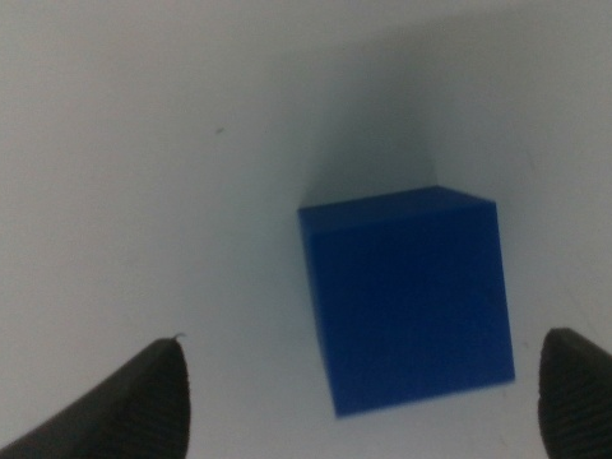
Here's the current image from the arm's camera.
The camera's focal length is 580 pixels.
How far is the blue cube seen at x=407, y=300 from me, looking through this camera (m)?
0.147 meters
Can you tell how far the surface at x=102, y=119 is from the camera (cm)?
18.5 centimeters
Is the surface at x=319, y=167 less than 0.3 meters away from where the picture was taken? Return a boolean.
true
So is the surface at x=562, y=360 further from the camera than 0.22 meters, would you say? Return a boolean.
false
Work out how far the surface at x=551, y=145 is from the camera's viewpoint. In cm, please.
19.4 centimeters
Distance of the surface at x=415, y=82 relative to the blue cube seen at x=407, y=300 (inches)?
3.1 inches
